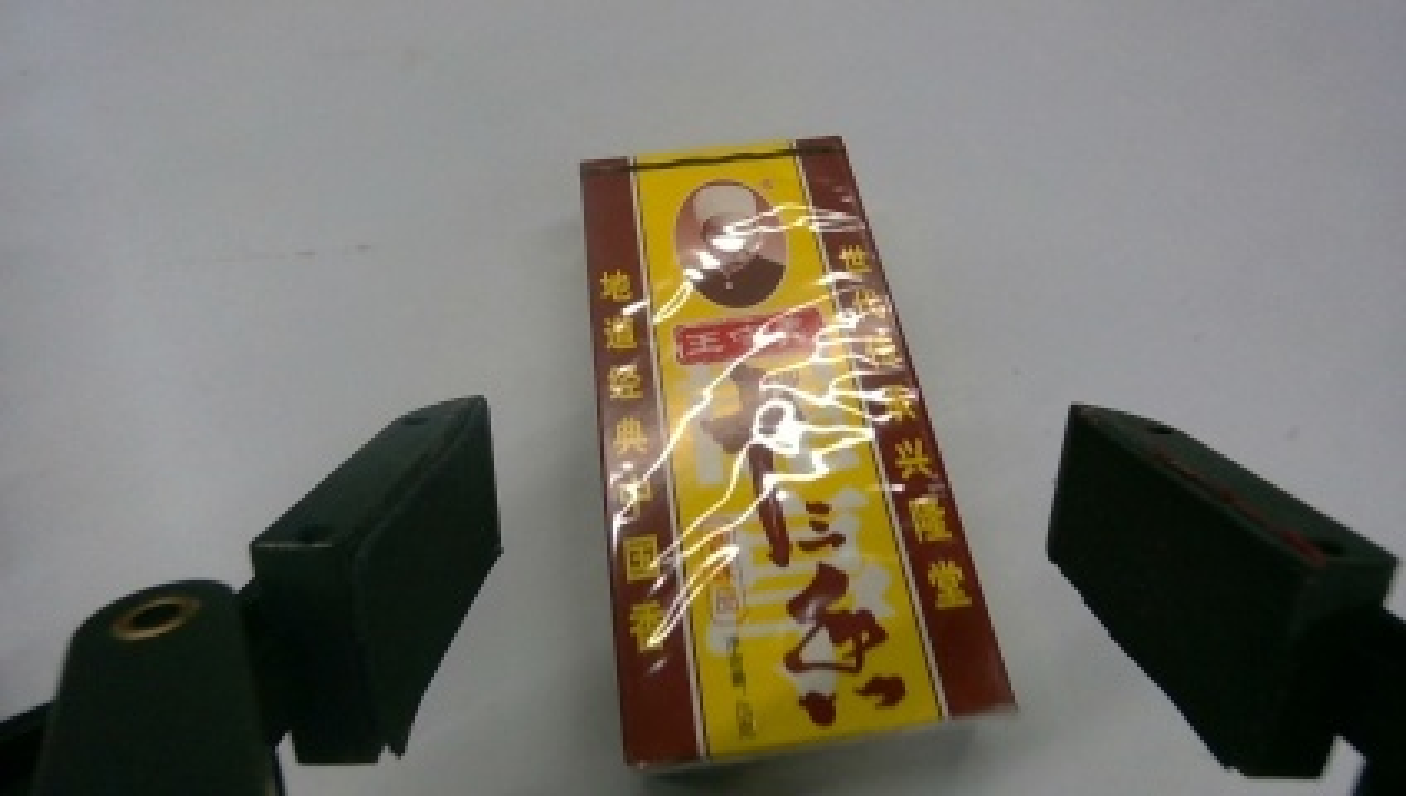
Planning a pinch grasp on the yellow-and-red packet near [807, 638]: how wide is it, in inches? ~2 inches
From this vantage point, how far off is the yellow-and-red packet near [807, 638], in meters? ~0.11 meters
